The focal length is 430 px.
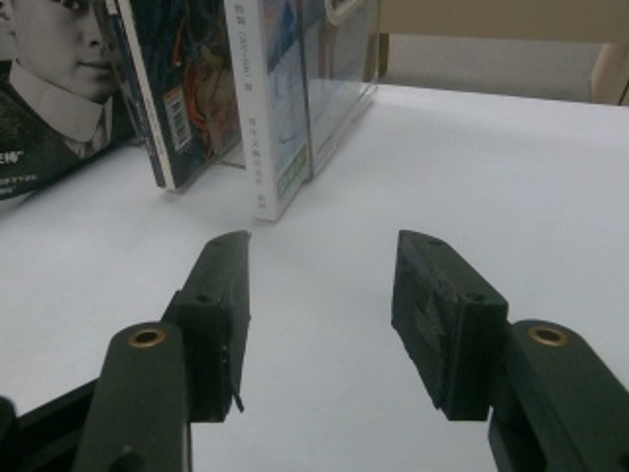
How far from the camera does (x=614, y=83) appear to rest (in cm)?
140.3

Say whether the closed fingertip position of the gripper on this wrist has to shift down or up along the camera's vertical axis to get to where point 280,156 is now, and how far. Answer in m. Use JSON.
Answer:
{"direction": "up", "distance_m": 0.055}

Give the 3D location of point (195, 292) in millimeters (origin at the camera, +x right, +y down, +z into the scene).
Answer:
(-22, 10, 77)

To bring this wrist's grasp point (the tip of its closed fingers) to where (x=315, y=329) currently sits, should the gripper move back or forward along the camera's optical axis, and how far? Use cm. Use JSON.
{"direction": "forward", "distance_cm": 10.1}

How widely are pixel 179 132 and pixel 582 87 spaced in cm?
199.5

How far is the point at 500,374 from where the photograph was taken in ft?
0.245

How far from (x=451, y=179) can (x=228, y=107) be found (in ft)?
0.562

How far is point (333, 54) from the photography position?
28.3 cm

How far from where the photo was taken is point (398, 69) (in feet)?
6.783

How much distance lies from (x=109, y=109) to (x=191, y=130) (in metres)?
0.091

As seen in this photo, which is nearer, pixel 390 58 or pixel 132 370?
pixel 132 370

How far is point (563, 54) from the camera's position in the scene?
2053mm

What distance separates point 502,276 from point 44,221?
0.299m

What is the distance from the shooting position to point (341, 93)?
1.038 ft

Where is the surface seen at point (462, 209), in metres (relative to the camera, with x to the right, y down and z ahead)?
(0.092, -0.016, 0.273)

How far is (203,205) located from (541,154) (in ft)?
0.790

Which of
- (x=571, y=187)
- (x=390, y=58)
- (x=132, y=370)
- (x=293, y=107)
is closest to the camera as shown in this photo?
(x=132, y=370)

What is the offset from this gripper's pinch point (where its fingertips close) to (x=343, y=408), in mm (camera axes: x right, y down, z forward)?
(11, 65, 71)

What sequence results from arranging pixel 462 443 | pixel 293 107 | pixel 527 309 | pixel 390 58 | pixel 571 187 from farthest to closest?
pixel 390 58
pixel 571 187
pixel 293 107
pixel 527 309
pixel 462 443

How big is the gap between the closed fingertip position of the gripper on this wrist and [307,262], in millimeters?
134

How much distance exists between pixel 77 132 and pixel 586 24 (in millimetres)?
1488

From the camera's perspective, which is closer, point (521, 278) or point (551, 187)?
point (521, 278)

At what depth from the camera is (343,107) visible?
0.326 meters

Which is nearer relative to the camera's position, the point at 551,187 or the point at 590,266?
the point at 590,266

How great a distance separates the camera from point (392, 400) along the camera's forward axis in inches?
7.28

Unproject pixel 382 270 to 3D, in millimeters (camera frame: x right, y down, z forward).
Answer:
(37, 19, 239)

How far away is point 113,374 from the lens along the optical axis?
5.9 cm
